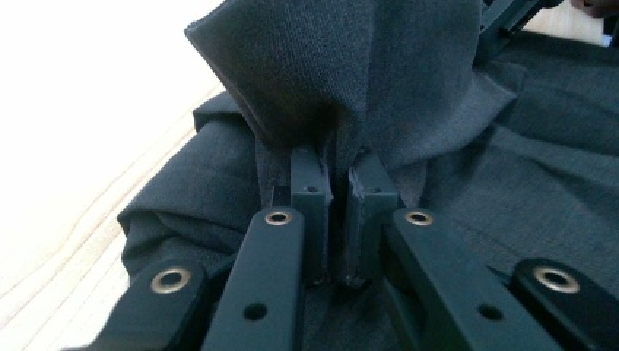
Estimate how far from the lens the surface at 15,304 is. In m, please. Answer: 0.132
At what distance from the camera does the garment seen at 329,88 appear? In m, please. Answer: 0.093
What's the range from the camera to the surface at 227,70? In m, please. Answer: 0.092
